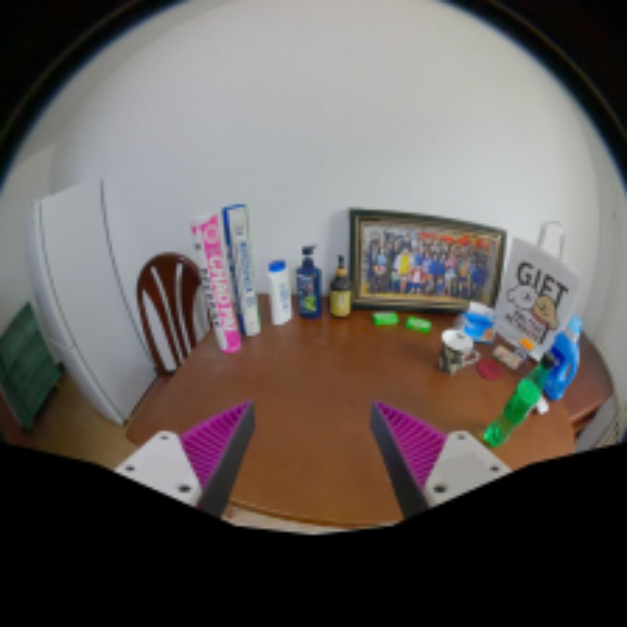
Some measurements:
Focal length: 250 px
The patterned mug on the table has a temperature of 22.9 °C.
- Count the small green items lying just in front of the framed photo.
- There are two small green items in front of the framed photo.
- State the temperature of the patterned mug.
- The patterned mug has a temperature of 22.9 °C.
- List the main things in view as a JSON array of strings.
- ["wooden table", "wooden chair", "white refrigerator-like cabinet", "pink and white tube", "blue and white tube", "white bottle with blue cap", "dark blue pump bottle", "dark yellow-labelled pump bottle", "framed group photo", "small green items", "patterned mug", "blue and white packet", "white gift bag", "green bottle", "blue bottle", "dark green crate-like object", "gripper fingers"]
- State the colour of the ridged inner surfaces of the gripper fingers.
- Purple or magenta
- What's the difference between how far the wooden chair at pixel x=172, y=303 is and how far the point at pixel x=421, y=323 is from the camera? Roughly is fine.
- 180 mm behind.
